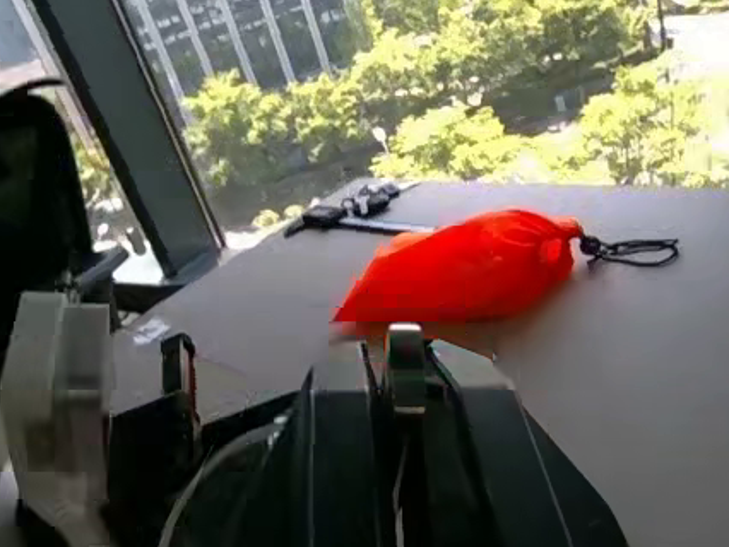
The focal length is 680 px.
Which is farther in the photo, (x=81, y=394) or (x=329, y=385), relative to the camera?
(x=81, y=394)

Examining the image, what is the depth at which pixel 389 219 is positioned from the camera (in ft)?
2.67

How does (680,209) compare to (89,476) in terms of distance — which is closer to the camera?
(89,476)

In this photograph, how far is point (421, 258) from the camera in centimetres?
57.1

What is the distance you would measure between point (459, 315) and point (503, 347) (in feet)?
0.18

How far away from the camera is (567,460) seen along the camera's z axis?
72 mm

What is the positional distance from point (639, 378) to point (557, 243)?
0.16m

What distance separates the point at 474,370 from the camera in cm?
8.6

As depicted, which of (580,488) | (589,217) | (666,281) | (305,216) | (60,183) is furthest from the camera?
(60,183)

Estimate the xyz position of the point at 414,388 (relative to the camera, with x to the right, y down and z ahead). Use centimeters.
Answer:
(0.6, 1.4, 7.9)

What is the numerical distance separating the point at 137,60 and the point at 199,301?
1.03 m

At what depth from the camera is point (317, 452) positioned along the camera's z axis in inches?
2.74

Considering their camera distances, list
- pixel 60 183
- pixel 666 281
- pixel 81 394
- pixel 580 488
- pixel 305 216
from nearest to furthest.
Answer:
pixel 580 488 → pixel 81 394 → pixel 666 281 → pixel 305 216 → pixel 60 183

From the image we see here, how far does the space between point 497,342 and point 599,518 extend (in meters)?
0.46

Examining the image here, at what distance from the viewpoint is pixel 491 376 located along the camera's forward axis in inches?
3.32

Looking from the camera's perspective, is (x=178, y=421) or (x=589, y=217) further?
(x=589, y=217)

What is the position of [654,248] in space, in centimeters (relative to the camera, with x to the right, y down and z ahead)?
(23.7, -1.9, 56.9)

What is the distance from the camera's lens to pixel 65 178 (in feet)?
3.79

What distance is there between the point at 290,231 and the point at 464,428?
0.80 m

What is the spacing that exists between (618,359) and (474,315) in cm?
12.2

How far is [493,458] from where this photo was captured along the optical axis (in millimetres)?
69

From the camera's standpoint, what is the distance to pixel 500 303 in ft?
1.77

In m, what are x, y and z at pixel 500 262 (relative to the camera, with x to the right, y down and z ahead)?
(0.106, -0.008, 0.537)
